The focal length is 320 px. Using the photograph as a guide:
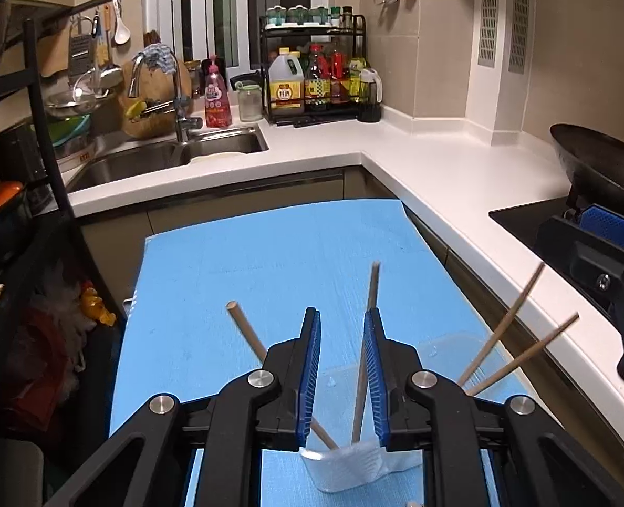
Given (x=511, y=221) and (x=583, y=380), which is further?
(x=511, y=221)

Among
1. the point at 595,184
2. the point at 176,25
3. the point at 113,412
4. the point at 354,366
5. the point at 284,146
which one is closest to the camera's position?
the point at 354,366

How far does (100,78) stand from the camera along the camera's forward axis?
89.9 centimetres

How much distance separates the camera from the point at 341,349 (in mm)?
395

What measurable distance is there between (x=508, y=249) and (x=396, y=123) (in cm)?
71.4

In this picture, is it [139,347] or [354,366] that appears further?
[139,347]

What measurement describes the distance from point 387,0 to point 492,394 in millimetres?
1147

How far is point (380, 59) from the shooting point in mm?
1003

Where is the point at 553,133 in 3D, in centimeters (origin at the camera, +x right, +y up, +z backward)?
(45.7, 22.6, -45.9)

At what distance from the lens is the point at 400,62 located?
893mm

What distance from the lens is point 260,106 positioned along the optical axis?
3.875ft

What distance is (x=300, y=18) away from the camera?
0.943m

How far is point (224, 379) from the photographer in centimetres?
36.6

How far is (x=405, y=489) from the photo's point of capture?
0.805ft

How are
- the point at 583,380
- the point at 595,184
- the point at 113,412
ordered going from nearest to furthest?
the point at 583,380
the point at 113,412
the point at 595,184

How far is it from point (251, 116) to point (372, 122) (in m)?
0.473

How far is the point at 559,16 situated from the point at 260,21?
41.32 inches

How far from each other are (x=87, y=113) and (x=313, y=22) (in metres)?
0.895

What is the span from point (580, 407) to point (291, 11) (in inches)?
52.13

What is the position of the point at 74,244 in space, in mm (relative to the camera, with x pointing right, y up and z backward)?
(-652, 15, -709)

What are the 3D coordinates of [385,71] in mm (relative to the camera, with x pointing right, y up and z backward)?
(251, 646, -994)

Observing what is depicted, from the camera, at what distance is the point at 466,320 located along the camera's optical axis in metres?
0.412

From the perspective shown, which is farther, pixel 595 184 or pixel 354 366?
pixel 595 184
